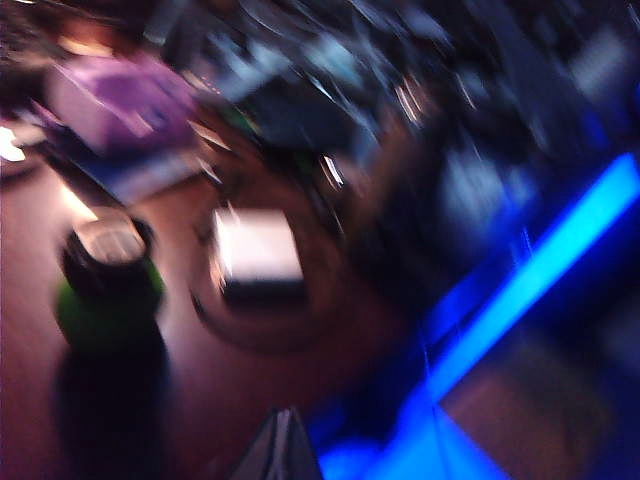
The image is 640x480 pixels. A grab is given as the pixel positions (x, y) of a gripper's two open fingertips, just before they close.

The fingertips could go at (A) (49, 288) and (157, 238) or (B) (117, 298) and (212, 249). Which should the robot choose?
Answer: A

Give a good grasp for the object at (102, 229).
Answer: [[44, 277], [170, 267]]

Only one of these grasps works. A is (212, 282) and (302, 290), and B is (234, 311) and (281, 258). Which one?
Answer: A

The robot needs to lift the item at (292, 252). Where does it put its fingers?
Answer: [[213, 280], [301, 282]]

